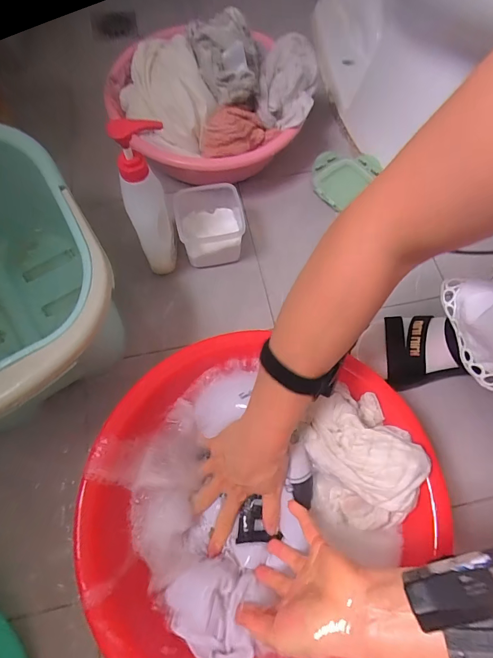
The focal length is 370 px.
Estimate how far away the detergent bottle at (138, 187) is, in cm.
50.3
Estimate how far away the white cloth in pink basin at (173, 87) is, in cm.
57.5
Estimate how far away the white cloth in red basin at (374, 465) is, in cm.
42.4
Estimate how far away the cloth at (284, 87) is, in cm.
60.8
